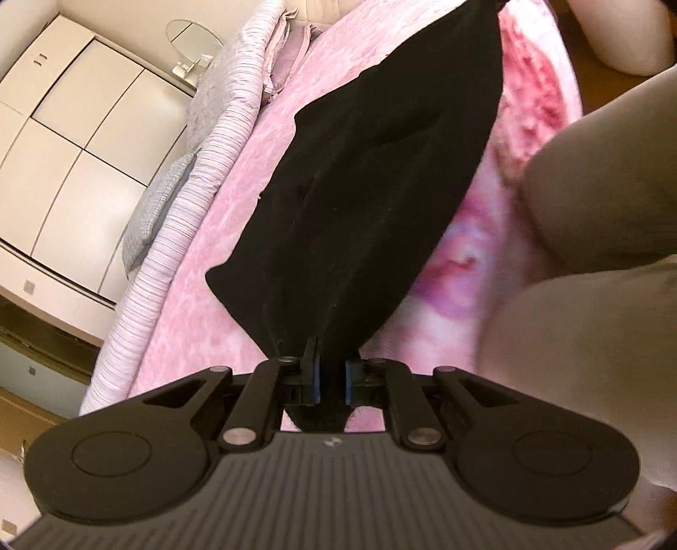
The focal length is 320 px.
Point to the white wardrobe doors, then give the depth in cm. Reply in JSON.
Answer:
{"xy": [80, 164], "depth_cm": 145.3}

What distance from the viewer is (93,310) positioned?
1407mm

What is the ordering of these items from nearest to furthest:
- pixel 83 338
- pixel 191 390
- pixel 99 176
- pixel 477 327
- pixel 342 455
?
pixel 342 455 < pixel 191 390 < pixel 477 327 < pixel 83 338 < pixel 99 176

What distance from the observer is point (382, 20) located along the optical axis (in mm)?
579

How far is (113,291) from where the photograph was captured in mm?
1598

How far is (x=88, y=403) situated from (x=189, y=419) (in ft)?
3.28

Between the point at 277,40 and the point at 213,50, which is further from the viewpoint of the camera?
the point at 213,50

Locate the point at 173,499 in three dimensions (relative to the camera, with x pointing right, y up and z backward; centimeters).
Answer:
(-2.8, -4.0, -3.9)

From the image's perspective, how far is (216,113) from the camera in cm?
100.7

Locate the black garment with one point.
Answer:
[372, 203]

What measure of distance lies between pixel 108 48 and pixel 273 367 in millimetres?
2701

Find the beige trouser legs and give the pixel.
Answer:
(593, 296)

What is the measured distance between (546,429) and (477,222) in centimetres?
16.3

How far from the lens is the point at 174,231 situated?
0.81 meters

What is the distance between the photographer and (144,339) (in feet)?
2.47

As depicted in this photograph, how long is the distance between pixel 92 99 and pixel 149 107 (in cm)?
46.7

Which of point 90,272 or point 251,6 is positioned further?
point 90,272

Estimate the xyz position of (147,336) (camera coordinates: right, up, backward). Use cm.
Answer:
(-51.6, -17.8, -75.7)

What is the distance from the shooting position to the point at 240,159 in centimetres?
87.7

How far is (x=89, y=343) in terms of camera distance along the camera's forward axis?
1494 millimetres
